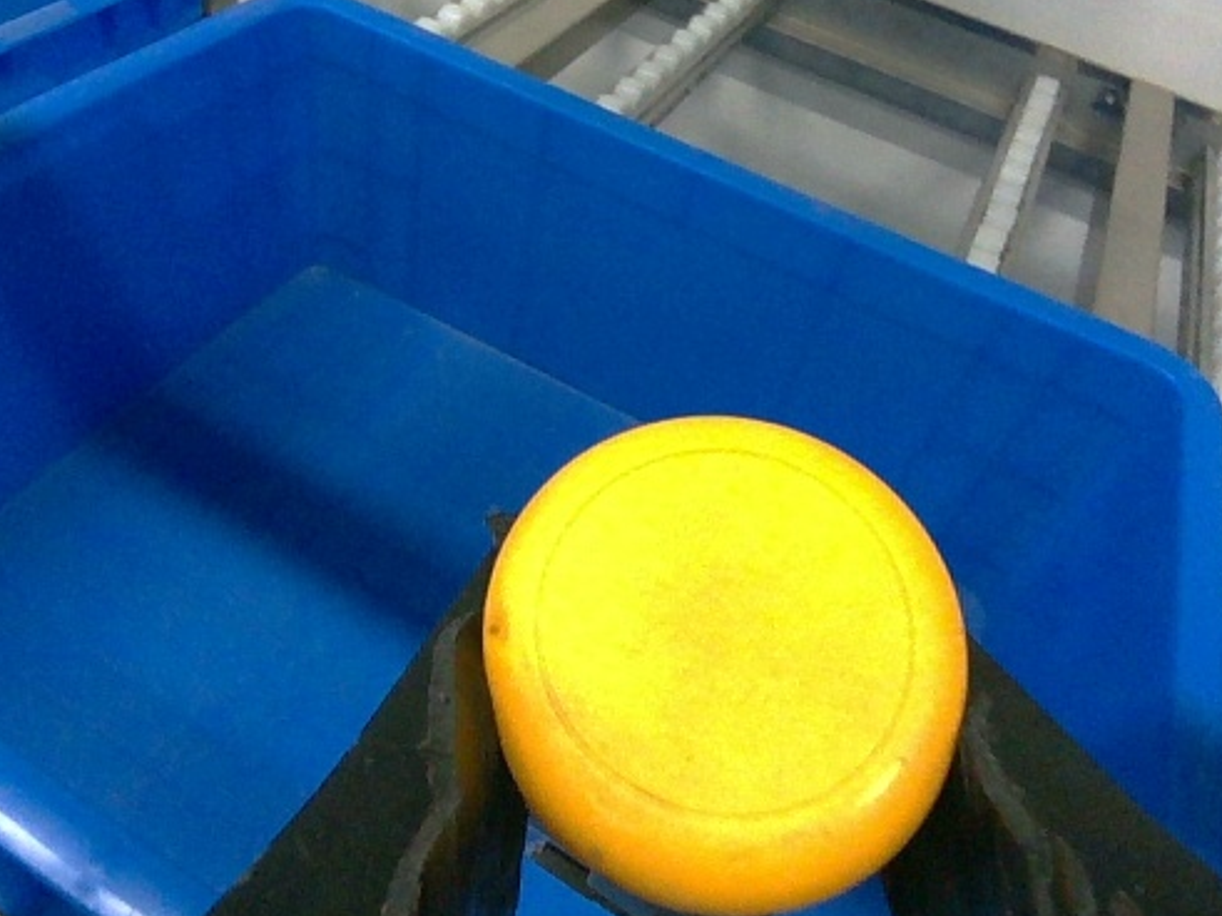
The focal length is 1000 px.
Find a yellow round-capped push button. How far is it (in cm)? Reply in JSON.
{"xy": [725, 645], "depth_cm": 7.2}
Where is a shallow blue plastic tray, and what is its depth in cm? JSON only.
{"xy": [177, 367], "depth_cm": 48.5}
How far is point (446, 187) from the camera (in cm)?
47.0
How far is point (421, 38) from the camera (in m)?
0.434
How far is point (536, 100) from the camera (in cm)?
41.6
